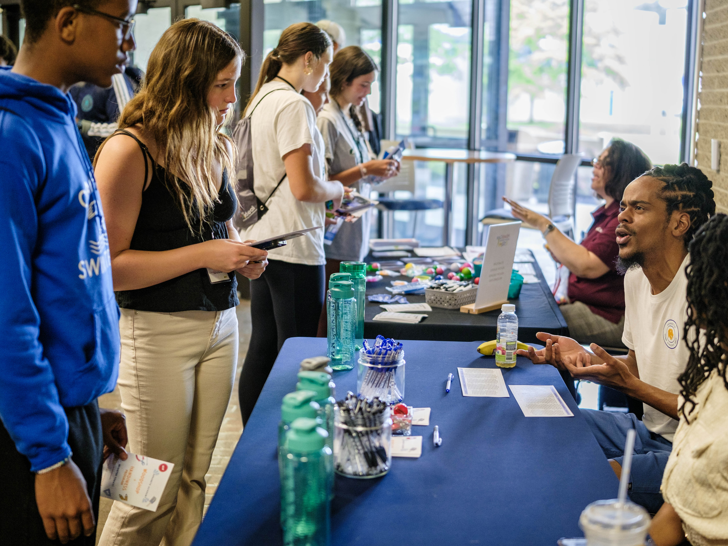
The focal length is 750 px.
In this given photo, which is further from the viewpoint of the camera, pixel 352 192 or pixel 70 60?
pixel 352 192

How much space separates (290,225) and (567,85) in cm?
475

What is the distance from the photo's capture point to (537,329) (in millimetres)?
2558

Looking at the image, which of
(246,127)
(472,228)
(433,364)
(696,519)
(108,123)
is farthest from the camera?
(472,228)

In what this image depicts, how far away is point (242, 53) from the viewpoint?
6.63 ft

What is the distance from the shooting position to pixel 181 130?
1856 mm

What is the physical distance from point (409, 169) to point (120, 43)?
5399 millimetres

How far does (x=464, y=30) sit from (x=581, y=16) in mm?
1134

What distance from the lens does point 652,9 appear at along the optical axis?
636 centimetres

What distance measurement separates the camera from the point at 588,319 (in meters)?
3.25

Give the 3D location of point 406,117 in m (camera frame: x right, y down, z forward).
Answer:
(0.44, -1.58, 7.60)

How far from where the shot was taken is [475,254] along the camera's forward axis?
151 inches

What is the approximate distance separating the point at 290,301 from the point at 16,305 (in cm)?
177

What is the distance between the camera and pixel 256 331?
3046 mm

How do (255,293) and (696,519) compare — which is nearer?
(696,519)

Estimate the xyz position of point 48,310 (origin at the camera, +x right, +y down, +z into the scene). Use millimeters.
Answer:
(-515, 61, 1261)

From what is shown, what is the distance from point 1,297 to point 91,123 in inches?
164

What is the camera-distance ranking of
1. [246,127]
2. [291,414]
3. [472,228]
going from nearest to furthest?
[291,414] → [246,127] → [472,228]

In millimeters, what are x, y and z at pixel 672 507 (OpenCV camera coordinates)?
(604, 459, 1446)

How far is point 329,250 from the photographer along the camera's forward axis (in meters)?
3.54

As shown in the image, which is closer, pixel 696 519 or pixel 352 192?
pixel 696 519

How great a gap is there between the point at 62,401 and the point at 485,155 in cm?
539

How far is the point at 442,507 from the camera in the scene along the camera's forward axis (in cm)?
135
